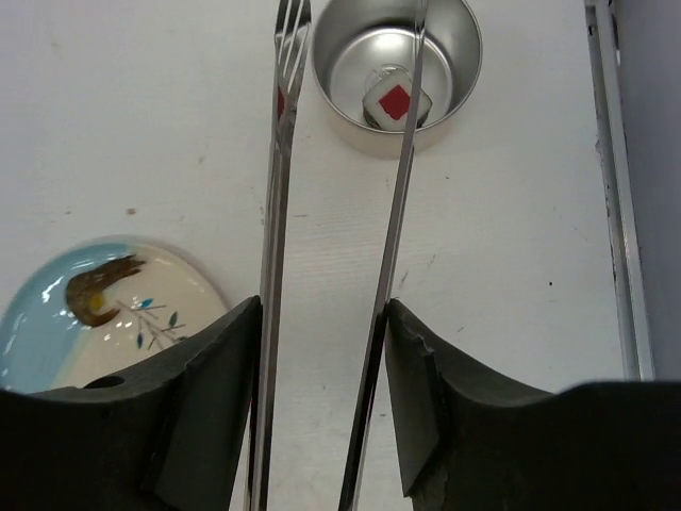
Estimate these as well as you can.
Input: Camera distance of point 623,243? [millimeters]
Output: 337 millimeters.
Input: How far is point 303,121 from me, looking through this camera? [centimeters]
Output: 34.6 centimeters.
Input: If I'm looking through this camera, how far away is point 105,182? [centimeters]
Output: 35.2 centimeters.
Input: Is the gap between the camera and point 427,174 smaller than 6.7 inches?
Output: No.
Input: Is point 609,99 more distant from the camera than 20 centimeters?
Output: Yes.
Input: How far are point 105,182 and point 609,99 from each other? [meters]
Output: 0.427 meters.
